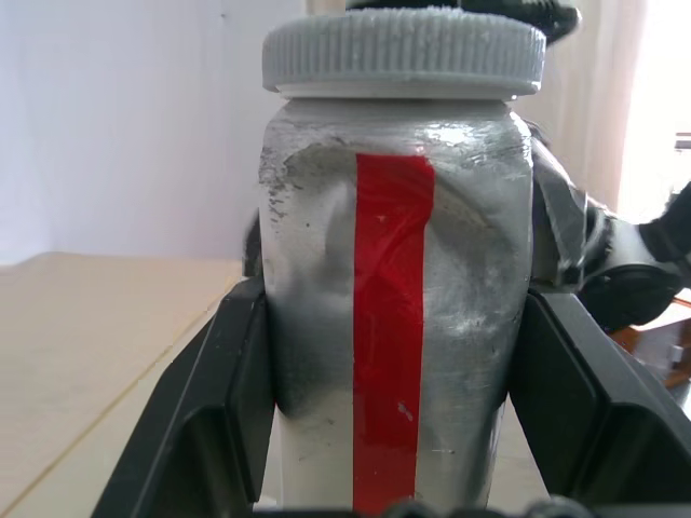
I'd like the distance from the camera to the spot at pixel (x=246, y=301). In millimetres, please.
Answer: 78
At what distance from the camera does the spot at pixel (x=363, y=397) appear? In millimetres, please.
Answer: 74
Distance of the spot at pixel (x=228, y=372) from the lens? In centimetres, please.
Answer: 6.2
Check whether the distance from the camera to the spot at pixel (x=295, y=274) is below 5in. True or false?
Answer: True.
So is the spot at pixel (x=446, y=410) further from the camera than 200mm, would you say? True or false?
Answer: False.
